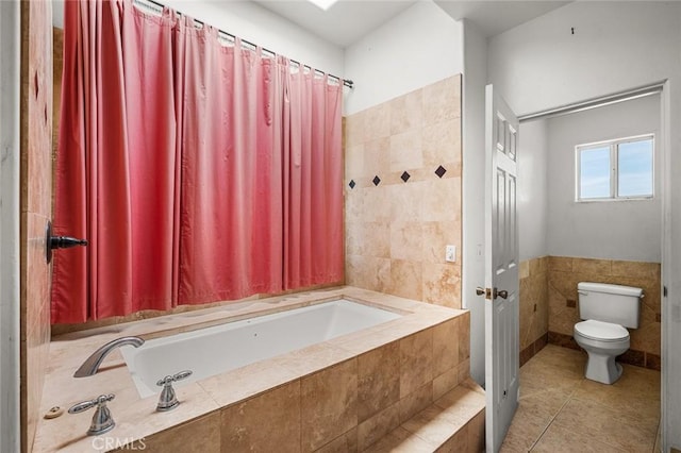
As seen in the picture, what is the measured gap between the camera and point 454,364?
6.14ft

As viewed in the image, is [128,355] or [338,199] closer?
[128,355]

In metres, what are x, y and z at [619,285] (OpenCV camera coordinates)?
(2.61, 0.55, 2.84)

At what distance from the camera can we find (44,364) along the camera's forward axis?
3.46ft

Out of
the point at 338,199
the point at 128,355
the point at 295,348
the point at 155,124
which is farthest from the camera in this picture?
the point at 338,199

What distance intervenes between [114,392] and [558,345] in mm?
3790

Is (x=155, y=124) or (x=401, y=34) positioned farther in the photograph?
(x=401, y=34)

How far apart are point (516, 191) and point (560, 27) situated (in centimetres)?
104

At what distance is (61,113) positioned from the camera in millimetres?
1428

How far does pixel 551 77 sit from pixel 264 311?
94.9 inches

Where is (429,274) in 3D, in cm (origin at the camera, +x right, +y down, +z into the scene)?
(64, 35, 219)

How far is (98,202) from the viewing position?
1.52 meters

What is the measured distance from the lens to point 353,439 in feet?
4.23

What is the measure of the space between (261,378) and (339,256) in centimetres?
161

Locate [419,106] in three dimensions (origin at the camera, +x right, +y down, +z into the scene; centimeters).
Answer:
(58, -88, 224)

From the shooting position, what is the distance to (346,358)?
129 cm

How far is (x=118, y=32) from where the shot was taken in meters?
1.55

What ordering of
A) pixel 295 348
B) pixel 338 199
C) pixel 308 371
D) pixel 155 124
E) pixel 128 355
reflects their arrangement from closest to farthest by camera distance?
1. pixel 308 371
2. pixel 128 355
3. pixel 155 124
4. pixel 295 348
5. pixel 338 199

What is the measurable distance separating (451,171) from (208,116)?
1.61 metres

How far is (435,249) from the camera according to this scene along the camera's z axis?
7.07 feet

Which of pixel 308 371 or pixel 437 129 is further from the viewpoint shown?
pixel 437 129

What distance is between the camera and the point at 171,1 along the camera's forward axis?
1.84 meters

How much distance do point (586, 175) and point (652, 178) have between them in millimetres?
492
